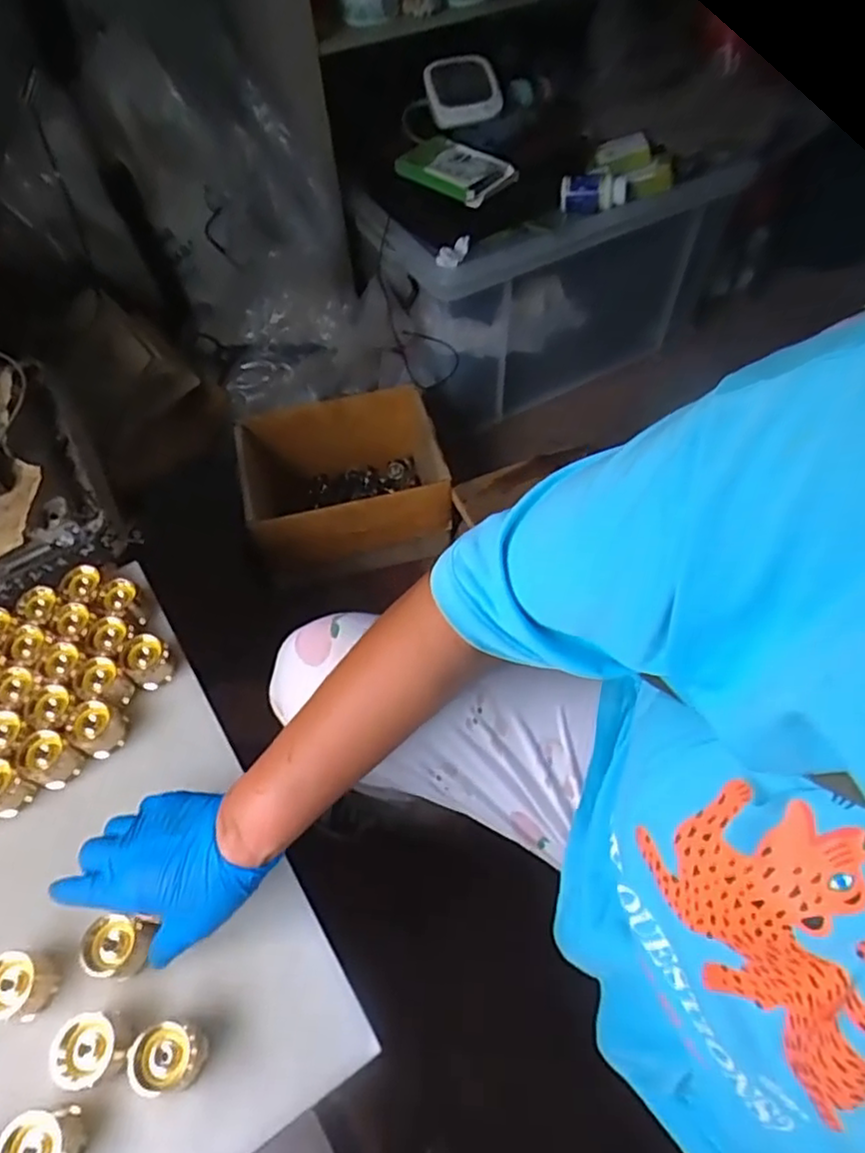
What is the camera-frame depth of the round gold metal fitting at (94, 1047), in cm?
43.8
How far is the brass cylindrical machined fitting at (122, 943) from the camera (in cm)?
47.4
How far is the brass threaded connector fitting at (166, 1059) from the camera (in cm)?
43.2
